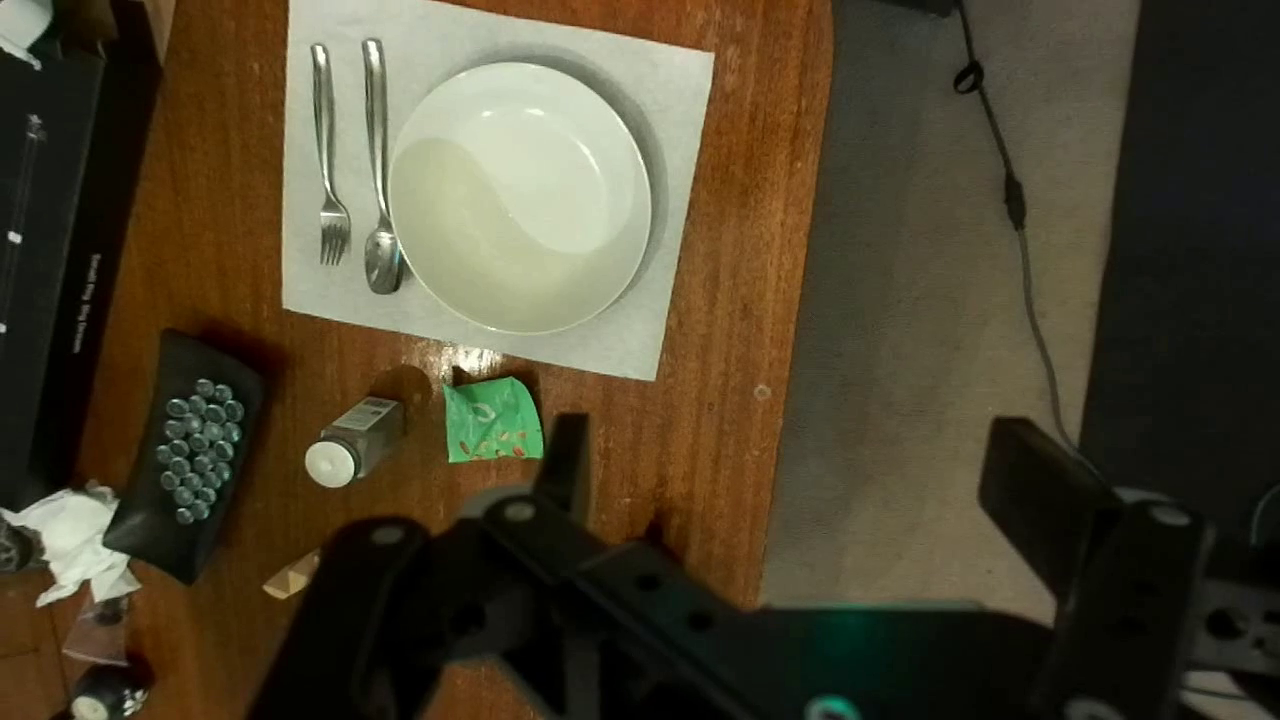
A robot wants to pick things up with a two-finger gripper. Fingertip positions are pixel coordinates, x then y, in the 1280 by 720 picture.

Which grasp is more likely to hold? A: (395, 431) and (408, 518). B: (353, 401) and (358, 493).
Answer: B

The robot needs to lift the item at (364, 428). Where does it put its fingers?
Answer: [[341, 401], [360, 490]]

